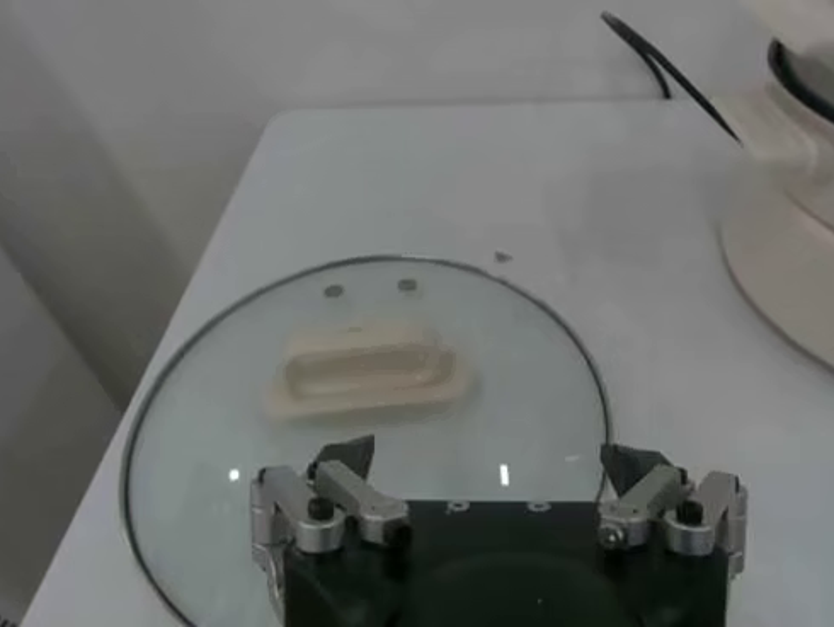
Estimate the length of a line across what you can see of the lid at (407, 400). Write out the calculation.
Actual size ≈ 28.6 cm
Edges: (123, 511), (574, 336)
Size in pixels = √((574 − 123)² + (511 − 336)²) = 484 px
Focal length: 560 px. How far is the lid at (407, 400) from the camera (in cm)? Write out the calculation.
Distance = focal length × actual size / size in pixels = 560 × 28.6 / 484 = 33.1 cm
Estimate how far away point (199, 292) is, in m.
0.425
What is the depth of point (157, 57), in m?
0.584
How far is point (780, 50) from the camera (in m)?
0.347
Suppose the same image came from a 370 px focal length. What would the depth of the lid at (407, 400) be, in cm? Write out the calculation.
Distance = focal length × actual size / size in pixels = 370 × 28.6 / 484 = 21.9 cm
